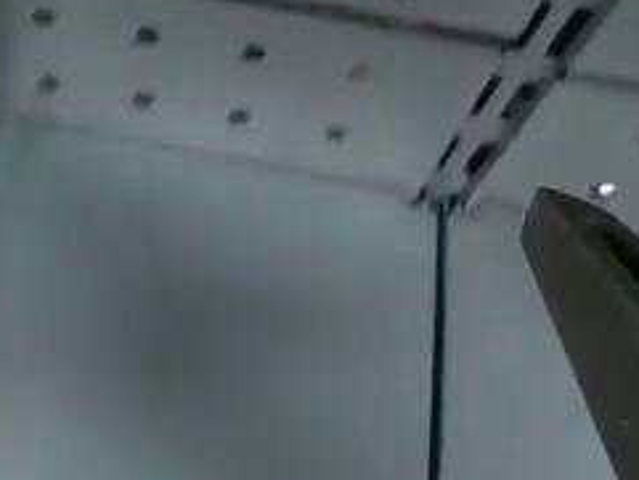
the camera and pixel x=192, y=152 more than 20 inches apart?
no

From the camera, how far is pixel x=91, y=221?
8.8 inches

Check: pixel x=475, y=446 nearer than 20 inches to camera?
yes

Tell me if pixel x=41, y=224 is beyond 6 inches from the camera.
yes

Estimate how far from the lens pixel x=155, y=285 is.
8.7 inches

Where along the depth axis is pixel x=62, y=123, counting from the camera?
9.3 inches

